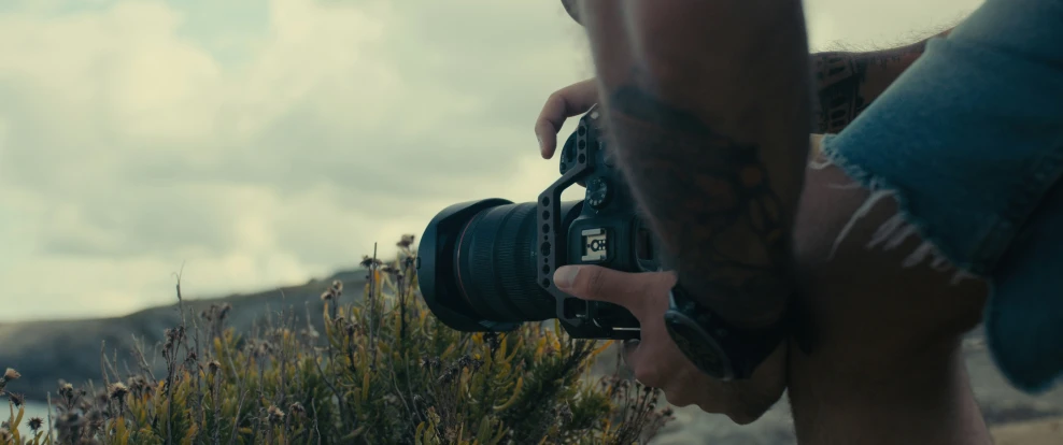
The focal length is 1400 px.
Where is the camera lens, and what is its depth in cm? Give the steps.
Location: (486, 266)
Opposite edges: (433, 311), (581, 201)
Span in the image = √((581 − 433)² + (311 − 201)²) = 184 px
True span ≈ 13.5 cm
Distance from the camera = focal length × true span ÷ span in the image = 1400 × 13.5 ÷ 184 = 102.7 cm
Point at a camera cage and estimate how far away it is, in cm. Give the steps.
Location: (560, 230)
Opposite edges: (572, 333), (579, 120)
Span in the image = √((579 − 572)² + (333 − 120)²) = 213 px
True span ≈ 14.1 cm
Distance from the camera = focal length × true span ÷ span in the image = 1400 × 14.1 ÷ 213 = 92.7 cm
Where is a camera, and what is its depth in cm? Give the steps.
Location: (534, 245)
Opposite edges: (426, 303), (635, 204)
Span in the image = √((635 − 426)² + (303 − 204)²) = 231 px
True span ≈ 15.9 cm
Distance from the camera = focal length × true span ÷ span in the image = 1400 × 15.9 ÷ 231 = 96.4 cm
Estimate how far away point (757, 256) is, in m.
0.707
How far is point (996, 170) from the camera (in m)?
0.684
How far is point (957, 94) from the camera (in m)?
0.702
